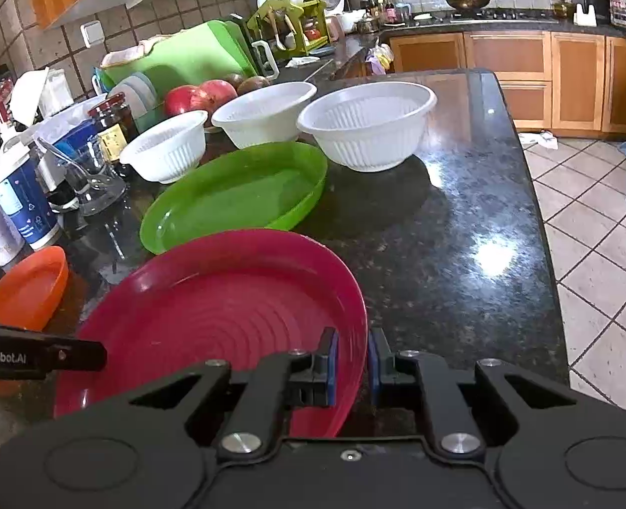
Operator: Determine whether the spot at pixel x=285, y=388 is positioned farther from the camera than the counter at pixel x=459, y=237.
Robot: No.
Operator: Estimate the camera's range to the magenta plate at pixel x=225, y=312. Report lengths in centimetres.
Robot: Approximately 18.9 cm.
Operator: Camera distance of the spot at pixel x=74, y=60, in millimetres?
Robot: The spot at pixel x=74, y=60 sits about 886 mm away.
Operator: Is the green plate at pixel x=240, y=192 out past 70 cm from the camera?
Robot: No.
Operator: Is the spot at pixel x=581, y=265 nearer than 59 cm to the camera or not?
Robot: No.
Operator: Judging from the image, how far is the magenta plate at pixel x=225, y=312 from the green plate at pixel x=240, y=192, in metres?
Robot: roughly 0.190 m
